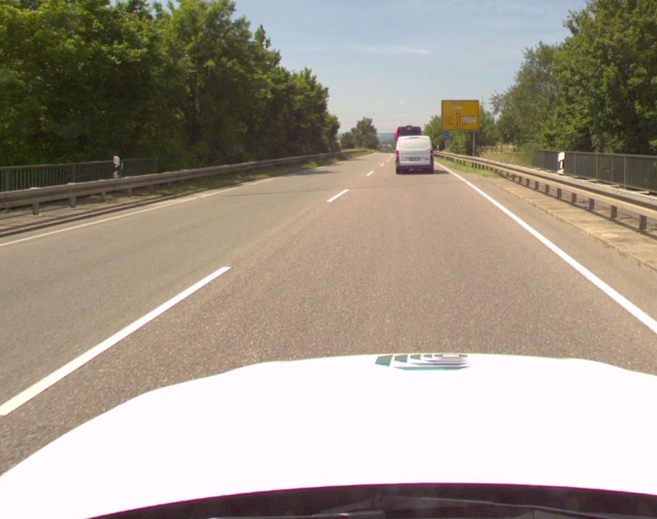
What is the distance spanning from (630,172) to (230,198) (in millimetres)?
11614

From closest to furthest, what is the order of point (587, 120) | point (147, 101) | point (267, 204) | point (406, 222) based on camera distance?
point (406, 222) → point (267, 204) → point (587, 120) → point (147, 101)

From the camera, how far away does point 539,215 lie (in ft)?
35.6

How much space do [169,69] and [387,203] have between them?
577 inches

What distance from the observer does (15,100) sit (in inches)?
718

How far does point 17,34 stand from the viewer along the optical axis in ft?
59.4

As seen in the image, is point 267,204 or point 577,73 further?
point 577,73

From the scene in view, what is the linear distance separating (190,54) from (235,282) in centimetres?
2390

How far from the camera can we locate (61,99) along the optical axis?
22.1 meters

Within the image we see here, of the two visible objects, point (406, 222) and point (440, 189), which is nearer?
point (406, 222)

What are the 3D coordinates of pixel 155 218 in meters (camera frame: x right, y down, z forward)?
(-3.69, -0.94, 13.17)

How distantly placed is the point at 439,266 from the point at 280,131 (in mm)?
41087

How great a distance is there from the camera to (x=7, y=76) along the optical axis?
15.4 metres

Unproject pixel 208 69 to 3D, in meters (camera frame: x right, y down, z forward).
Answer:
(-6.42, -10.06, 30.43)

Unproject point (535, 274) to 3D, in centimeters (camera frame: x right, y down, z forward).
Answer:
(233, 19, 627)

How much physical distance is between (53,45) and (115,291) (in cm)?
1488

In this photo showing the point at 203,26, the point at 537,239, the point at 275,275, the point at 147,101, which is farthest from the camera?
the point at 203,26

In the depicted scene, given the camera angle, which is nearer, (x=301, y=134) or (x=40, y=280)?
(x=40, y=280)

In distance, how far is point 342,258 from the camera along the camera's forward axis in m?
7.76

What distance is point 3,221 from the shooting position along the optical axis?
1282 centimetres

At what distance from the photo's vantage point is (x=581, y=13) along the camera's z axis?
75.2 ft

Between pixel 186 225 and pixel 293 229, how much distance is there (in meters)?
2.43

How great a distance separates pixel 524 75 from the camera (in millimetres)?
33001
